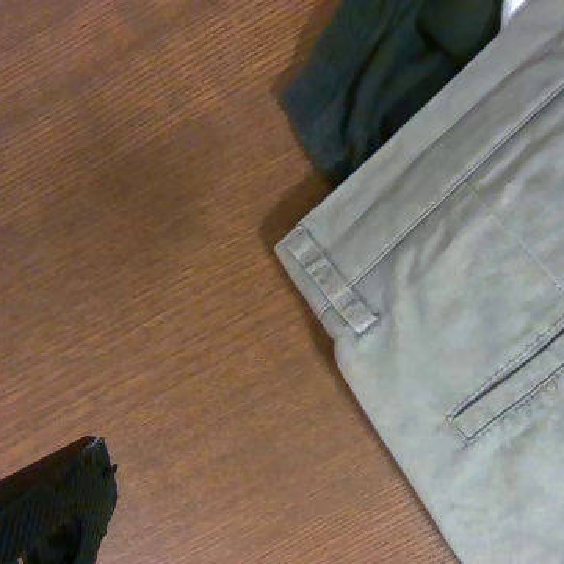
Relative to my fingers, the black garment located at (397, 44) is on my right.
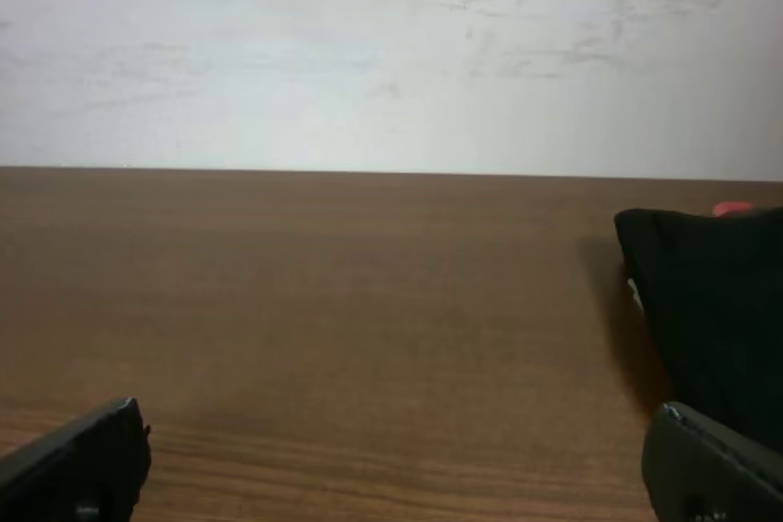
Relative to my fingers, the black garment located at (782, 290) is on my right.
